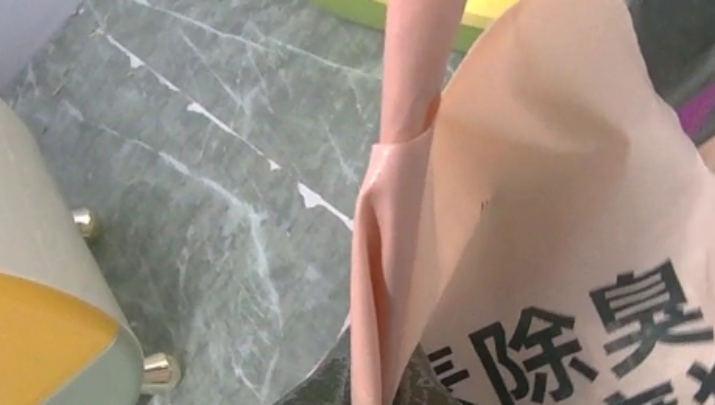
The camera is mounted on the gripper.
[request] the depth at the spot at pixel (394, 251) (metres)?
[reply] 0.091
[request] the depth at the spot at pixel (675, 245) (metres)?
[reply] 0.141
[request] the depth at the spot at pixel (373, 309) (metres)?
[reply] 0.092
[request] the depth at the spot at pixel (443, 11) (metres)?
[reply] 0.084
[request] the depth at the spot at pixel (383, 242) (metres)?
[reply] 0.090
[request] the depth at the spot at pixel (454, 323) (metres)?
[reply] 0.142
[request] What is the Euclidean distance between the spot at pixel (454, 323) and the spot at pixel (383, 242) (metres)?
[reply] 0.058
